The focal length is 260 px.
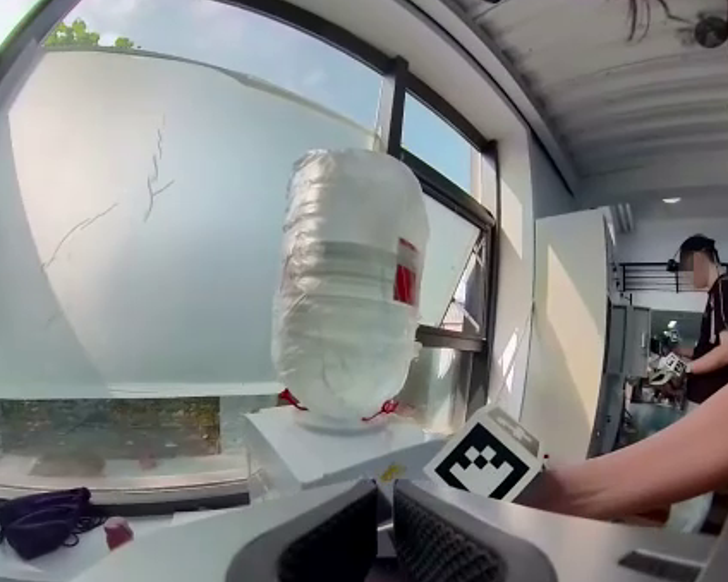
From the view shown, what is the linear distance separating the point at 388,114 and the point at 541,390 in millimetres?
1672

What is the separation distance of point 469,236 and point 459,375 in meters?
0.936

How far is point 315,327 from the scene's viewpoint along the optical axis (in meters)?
0.360

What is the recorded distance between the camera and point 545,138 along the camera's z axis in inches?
68.11

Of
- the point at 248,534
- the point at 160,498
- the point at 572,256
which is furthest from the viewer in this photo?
the point at 572,256

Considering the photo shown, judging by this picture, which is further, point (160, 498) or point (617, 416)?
point (617, 416)

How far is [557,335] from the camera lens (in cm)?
121.1

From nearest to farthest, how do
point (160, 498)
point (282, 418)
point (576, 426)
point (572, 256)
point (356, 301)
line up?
point (356, 301) < point (282, 418) < point (160, 498) < point (576, 426) < point (572, 256)

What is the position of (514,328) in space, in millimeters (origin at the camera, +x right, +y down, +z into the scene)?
(920, 202, 1438)

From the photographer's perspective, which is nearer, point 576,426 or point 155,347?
point 155,347

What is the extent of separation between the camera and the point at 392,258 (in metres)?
0.402

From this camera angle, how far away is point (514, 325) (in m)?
1.443

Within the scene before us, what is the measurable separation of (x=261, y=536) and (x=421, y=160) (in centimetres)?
151.2

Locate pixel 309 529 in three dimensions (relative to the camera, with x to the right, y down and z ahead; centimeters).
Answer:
(-1.7, 6.7, 5.4)

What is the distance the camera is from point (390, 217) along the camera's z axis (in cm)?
41.3

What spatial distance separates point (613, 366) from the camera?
1.100 metres

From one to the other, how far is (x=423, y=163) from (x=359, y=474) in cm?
141.9

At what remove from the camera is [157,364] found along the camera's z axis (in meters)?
0.692

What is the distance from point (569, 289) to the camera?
1211 millimetres

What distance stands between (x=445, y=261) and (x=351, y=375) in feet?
4.171

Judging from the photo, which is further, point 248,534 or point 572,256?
point 572,256

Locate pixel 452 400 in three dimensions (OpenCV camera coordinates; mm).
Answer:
(609, 738, 1600)

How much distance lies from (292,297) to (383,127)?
119.2 centimetres
